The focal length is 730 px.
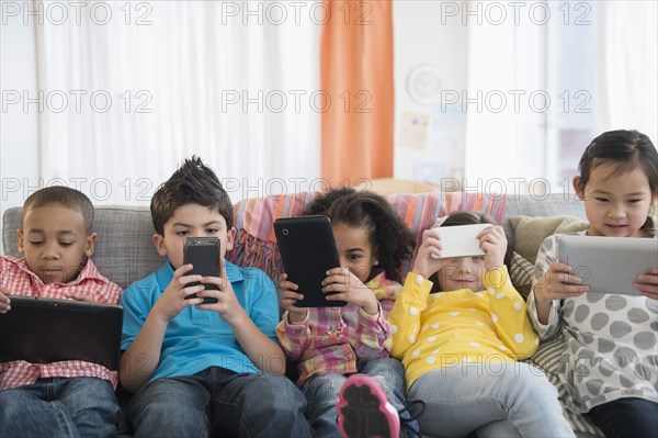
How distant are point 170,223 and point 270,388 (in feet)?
1.73

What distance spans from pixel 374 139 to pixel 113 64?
1554 mm

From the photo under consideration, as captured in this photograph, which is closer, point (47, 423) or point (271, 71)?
point (47, 423)

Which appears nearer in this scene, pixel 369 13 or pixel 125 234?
pixel 125 234

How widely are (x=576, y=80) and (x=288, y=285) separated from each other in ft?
9.55

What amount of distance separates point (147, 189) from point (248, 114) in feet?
2.38

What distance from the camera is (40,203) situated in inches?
72.2

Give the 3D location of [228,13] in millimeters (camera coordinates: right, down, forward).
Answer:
(-570, -1165, 4133)

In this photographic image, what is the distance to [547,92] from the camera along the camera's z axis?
4.10m

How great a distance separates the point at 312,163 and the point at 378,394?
3046 millimetres

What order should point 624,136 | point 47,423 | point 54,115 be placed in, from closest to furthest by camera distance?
point 47,423, point 624,136, point 54,115

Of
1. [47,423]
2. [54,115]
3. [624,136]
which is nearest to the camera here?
[47,423]

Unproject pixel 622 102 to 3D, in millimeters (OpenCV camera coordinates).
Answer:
(1390, -551, 3447)

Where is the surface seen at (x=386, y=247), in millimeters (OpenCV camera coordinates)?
(153, 76, 1939)

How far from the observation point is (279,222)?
5.31 ft

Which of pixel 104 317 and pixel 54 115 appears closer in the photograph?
pixel 104 317

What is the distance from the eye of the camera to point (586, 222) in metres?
1.92

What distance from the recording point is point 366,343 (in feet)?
5.66

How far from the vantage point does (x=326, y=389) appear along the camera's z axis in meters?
1.62

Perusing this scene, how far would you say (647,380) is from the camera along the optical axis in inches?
62.3

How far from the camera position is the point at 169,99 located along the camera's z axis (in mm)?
4129

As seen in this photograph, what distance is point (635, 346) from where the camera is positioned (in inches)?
64.1

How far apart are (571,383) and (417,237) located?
569mm
